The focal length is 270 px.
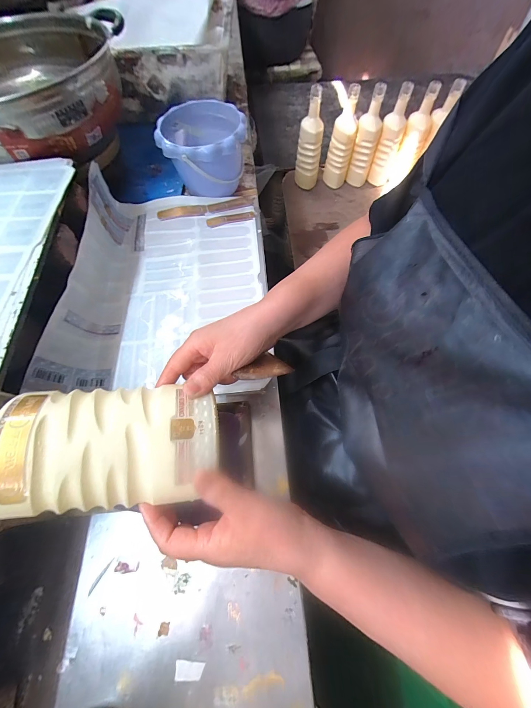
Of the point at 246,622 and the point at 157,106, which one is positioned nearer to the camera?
the point at 246,622

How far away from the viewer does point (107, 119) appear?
0.431 meters

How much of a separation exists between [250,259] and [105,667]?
1.766ft

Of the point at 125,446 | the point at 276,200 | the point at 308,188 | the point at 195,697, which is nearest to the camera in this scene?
the point at 125,446

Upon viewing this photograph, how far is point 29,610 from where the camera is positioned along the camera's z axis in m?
0.292

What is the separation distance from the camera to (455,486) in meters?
0.182

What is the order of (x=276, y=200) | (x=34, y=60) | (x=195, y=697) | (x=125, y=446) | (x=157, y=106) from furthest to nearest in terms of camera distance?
(x=276, y=200)
(x=157, y=106)
(x=34, y=60)
(x=195, y=697)
(x=125, y=446)

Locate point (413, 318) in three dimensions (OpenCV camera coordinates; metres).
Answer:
(0.108, -0.026, 0.198)

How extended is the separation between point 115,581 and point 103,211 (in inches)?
20.72

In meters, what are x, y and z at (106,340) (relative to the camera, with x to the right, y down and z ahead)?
(-0.245, -0.021, 0.418)

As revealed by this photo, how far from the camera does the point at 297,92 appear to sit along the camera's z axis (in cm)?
130.4

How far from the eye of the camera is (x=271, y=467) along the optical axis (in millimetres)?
346

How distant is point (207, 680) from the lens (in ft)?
0.868

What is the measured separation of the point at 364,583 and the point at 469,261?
256 mm

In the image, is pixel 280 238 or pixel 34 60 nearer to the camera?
pixel 34 60

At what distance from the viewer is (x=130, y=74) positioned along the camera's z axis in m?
0.560

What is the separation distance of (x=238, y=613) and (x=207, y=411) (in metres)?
0.223

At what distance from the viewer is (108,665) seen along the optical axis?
0.892 feet

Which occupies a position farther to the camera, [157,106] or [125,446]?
[157,106]

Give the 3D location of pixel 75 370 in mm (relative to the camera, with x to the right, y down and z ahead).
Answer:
(-265, 23, 380)

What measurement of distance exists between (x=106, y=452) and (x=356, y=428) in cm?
20.7

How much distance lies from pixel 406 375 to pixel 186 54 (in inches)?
28.33

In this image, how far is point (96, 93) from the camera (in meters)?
0.394
